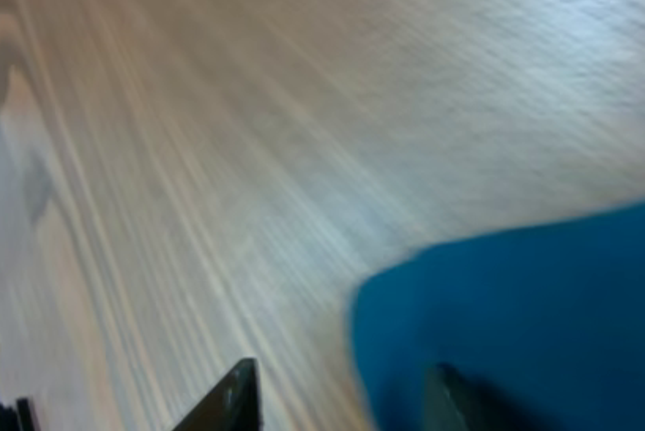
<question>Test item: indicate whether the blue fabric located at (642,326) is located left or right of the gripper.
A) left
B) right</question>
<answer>B)</answer>
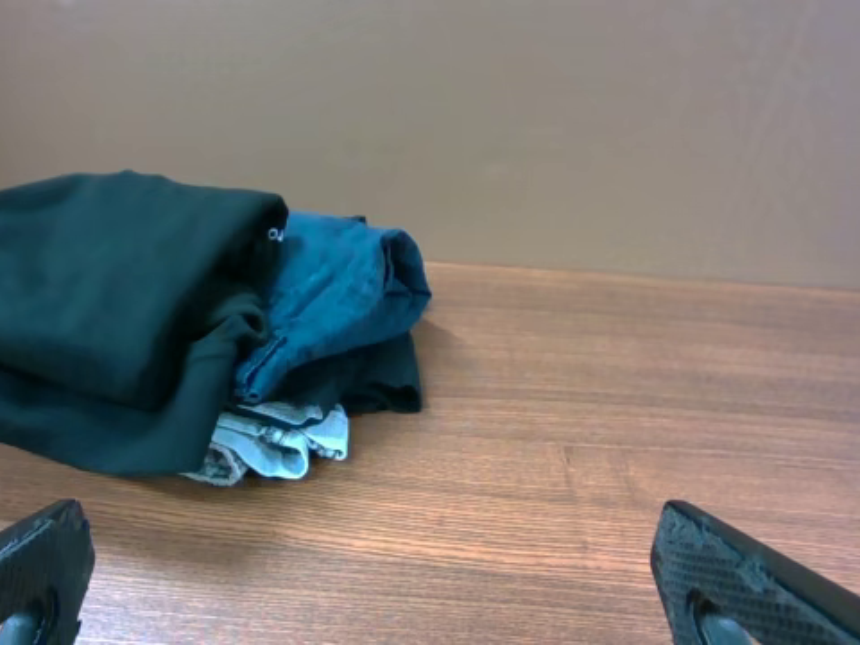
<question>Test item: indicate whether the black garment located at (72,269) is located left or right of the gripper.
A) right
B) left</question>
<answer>B)</answer>
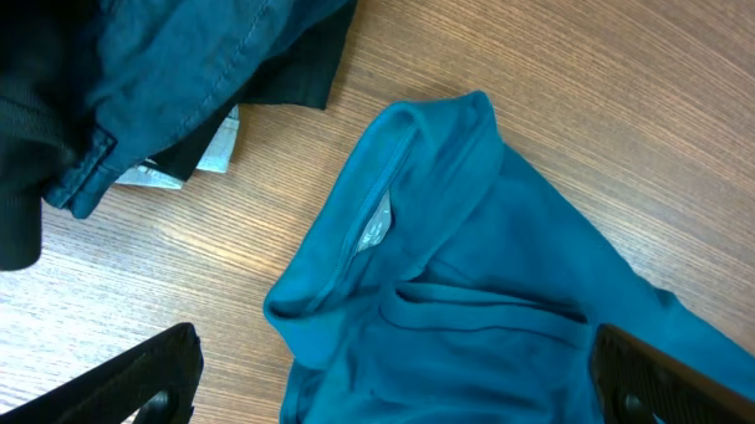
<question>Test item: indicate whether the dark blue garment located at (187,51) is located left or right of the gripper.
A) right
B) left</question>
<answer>B)</answer>
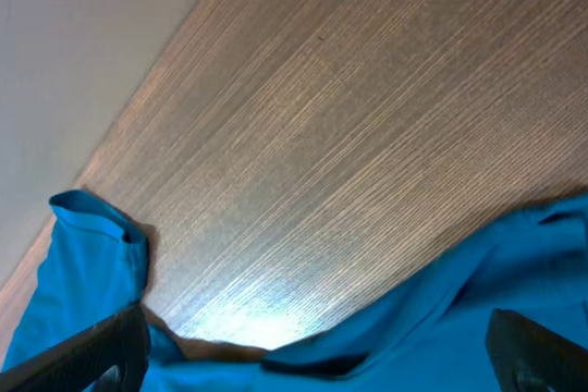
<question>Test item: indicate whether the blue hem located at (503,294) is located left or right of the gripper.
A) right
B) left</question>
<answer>A)</answer>
